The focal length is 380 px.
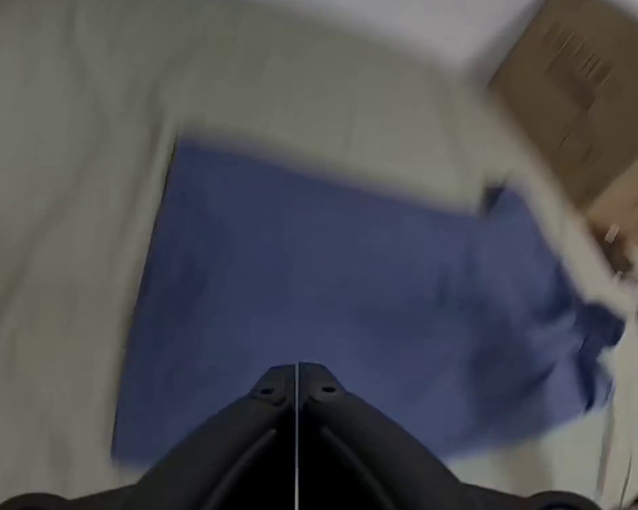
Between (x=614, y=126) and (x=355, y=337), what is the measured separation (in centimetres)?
82.7

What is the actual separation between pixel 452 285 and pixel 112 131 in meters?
0.401

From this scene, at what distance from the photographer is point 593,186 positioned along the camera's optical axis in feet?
2.432

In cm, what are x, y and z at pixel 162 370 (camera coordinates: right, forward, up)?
(-10.8, 24.8, -8.3)

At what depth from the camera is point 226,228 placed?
33.2 cm

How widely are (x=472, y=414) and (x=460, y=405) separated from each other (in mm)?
17

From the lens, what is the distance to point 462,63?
1047 mm

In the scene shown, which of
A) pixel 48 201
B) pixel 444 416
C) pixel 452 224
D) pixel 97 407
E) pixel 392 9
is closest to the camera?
pixel 97 407

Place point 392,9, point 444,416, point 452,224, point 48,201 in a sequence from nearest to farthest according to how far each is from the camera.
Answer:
point 48,201, point 444,416, point 452,224, point 392,9

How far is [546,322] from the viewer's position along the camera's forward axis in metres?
0.463

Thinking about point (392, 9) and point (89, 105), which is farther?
point (392, 9)

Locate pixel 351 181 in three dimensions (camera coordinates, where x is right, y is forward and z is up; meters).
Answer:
(0.038, 0.440, 0.085)

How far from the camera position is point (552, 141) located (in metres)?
0.862

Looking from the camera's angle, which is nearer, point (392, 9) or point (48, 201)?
point (48, 201)

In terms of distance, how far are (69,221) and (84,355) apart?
0.373 feet

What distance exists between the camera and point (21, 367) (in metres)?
0.202

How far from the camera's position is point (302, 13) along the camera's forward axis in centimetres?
68.2

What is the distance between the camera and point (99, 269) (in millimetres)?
263

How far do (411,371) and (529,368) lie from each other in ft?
0.605

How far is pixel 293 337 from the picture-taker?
0.303 meters

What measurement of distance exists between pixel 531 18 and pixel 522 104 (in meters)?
0.308

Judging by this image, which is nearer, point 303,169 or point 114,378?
point 114,378

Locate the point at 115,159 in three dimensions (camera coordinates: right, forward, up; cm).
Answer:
(-19.1, 31.8, 8.7)
